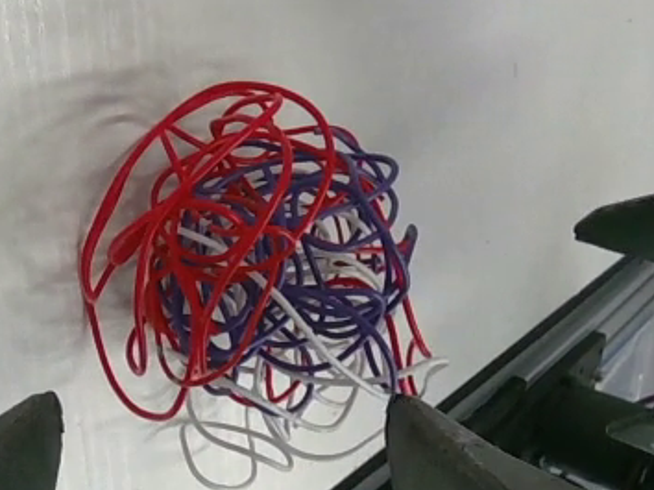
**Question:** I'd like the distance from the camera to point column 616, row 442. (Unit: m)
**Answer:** I'd say 0.484 metres.

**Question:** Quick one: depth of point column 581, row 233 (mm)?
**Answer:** That's 241 millimetres.

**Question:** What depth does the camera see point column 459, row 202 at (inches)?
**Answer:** Somewhere near 13.9 inches.

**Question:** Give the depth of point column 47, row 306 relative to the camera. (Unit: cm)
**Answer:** It's about 17.5 centimetres away.

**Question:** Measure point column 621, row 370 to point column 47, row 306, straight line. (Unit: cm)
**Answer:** I'd say 66.0 centimetres.

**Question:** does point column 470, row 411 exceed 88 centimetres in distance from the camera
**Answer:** No

